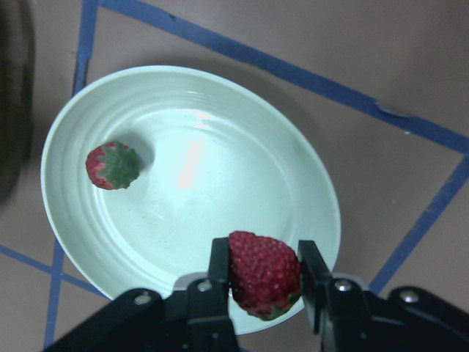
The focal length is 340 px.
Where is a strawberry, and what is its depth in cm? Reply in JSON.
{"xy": [264, 265], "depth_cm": 13.8}
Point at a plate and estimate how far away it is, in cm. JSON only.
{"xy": [229, 166], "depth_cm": 22.3}
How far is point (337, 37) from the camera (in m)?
0.184
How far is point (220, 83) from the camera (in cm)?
18.0
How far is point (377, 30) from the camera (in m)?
0.180
